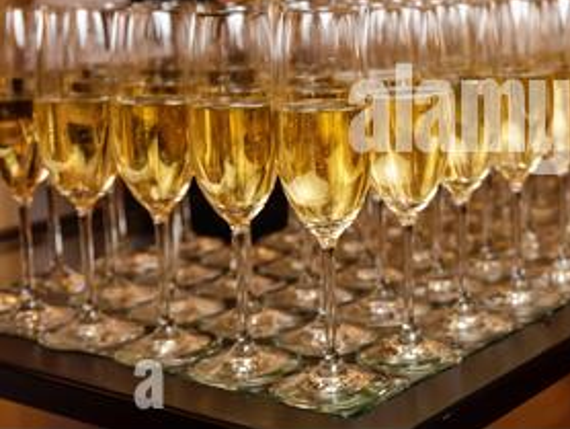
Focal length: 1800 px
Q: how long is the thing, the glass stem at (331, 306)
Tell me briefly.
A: Approximately 0.067 m.
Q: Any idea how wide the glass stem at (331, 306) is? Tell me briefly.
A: Best guess: 0.008 m.
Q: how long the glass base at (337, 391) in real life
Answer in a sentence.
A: I'd put the glass base at (337, 391) at 0.070 m.
